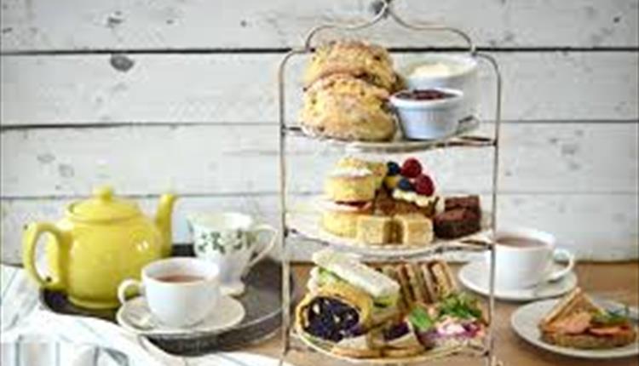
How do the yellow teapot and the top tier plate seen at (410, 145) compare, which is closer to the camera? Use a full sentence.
Checking the yellow teapot against the top tier plate seen at (410, 145), the one with less depth is the top tier plate.

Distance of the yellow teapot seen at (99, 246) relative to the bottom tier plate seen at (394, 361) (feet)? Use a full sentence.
The bottom tier plate seen at (394, 361) and the yellow teapot seen at (99, 246) sit about 1.5 feet from each other.

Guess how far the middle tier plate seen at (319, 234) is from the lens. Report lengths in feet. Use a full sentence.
The middle tier plate seen at (319, 234) has a depth from the camera of 6.7 feet.

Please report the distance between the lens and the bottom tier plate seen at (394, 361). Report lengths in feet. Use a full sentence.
The bottom tier plate seen at (394, 361) appears at a camera distance of 6.7 feet.

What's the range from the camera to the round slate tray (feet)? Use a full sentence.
The range from the camera to the round slate tray is 7.3 feet.

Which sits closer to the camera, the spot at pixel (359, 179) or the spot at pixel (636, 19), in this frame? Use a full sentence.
In the depth comparison of the spot at pixel (359, 179) and the spot at pixel (636, 19), the closer one is the spot at pixel (359, 179).

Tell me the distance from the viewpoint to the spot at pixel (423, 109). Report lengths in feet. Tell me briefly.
The depth of the spot at pixel (423, 109) is 6.5 feet.

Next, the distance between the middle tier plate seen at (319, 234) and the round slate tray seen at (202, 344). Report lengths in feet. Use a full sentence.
Going straight from the middle tier plate seen at (319, 234) to the round slate tray seen at (202, 344) covers 0.9 feet.

